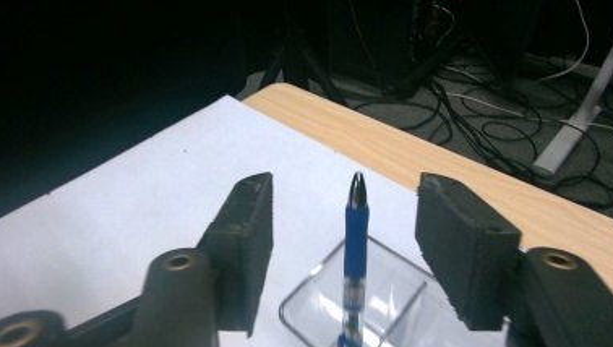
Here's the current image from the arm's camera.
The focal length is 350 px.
Of the surface at 399,143 and the surface at 522,104, which one is farther from the camera?
Answer:
the surface at 522,104
How far from the camera would you say the surface at 268,323 is? Roughly is fine.
Answer:
~0.26 m
From the surface at 537,171, how far is the surface at 399,143? Roughly is fine.
Answer:
~1.00 m
Depth of the surface at 472,141 from the viewer? Roughly is fine.
Answer:
~1.32 m
distance camera the surface at 537,171
Roughly is fine.
Answer:
~1.16 m
Could you estimate how far the surface at 599,25 is from the camera? Roughly is fine.
Answer:
~1.41 m
Calculate the distance from the surface at 268,323 to the surface at 185,180. Roughly is fine.
Answer:
~0.19 m
